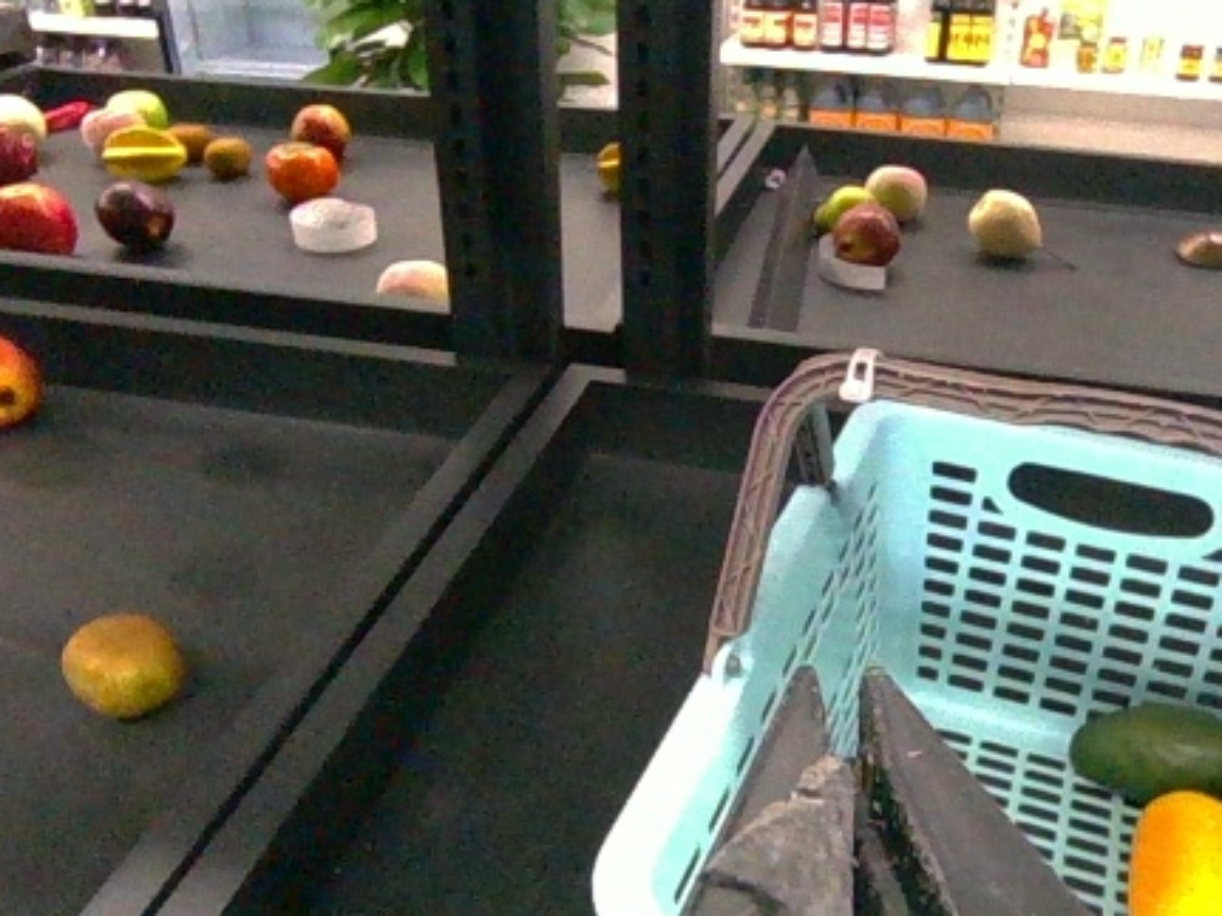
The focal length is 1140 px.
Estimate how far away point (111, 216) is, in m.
1.297
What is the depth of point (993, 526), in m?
0.638
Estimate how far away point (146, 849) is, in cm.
52.5
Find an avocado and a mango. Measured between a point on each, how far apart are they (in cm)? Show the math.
Avocado: at (1166, 750), depth ≈ 60.3 cm
Mango: at (1197, 891), depth ≈ 51.7 cm
Gap in the image plane ≈ 4.7 cm
Depth gap = 60.3 - 51.7 = 8.6 cm
Straight-line distance = √(gap in the image plane² + depth gap²) = √(4.7² + 8.6²) = 9.8 cm
